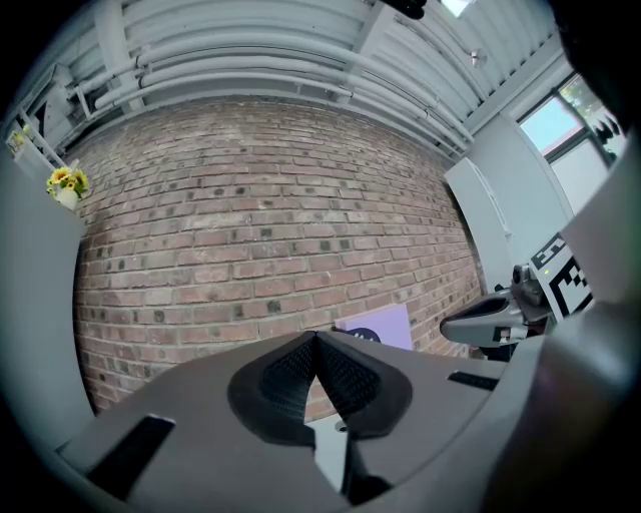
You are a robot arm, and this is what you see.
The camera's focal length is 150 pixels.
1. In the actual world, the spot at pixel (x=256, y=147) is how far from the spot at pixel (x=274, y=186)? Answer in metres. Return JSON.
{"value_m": 0.261}
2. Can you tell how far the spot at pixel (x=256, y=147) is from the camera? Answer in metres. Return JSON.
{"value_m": 0.580}
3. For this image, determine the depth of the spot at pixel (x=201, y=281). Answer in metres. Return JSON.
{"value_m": 0.381}
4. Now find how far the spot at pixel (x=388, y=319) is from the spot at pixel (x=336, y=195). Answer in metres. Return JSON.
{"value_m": 0.516}
